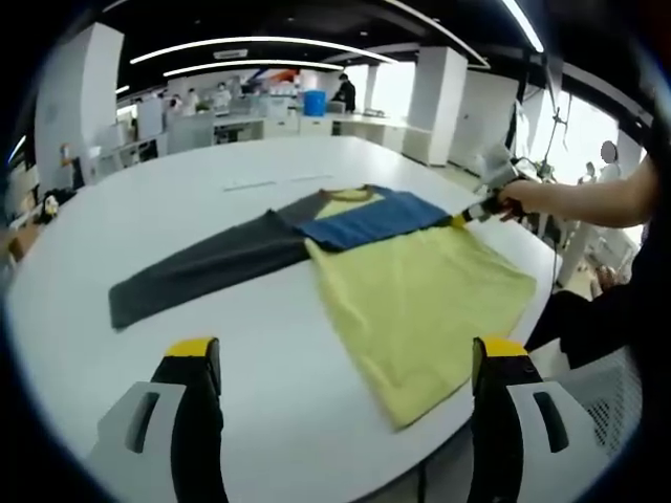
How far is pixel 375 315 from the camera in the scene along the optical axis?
0.237 metres

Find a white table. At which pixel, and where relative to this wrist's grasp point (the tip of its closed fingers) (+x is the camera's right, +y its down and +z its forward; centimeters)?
(262, 357), offset (-7.5, 5.4, 5.6)

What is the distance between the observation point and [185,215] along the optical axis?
13.84 inches

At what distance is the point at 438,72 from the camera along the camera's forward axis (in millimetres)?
3027

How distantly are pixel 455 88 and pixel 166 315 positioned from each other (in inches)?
199.37

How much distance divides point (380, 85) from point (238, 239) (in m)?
6.473

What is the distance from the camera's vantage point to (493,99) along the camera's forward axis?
10.116ft

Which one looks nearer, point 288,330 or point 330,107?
point 288,330

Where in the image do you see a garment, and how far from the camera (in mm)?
(418, 287), 280 mm

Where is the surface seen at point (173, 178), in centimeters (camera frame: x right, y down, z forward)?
(-51.5, -20.4, 50.0)

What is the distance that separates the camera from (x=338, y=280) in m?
0.272

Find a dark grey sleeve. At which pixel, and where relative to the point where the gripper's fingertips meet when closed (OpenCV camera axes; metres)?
(199,266), offset (-0.192, -0.024, 0.128)

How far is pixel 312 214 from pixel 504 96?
5.103 meters

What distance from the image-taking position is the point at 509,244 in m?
0.414

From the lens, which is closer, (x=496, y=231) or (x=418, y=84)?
(x=496, y=231)

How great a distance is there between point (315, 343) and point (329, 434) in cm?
9.2

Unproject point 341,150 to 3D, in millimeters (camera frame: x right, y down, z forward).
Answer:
(-14, -392, 850)

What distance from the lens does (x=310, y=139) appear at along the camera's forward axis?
0.986 meters

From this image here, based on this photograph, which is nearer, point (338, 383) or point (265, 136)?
point (338, 383)

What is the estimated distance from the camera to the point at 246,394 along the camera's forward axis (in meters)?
0.148
